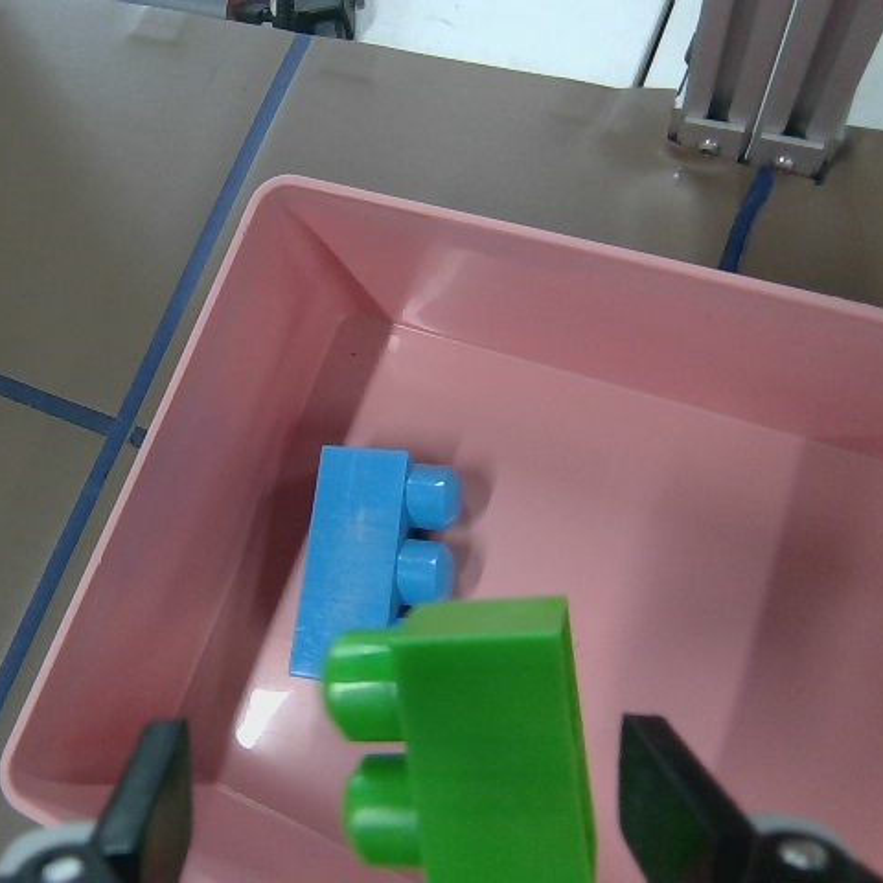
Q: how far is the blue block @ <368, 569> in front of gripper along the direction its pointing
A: 0.181 metres.
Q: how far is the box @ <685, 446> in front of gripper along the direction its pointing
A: 0.198 metres.
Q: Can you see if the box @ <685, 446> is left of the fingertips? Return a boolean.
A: False
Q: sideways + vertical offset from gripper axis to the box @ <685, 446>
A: 0.129 metres to the right; 0.037 metres up.
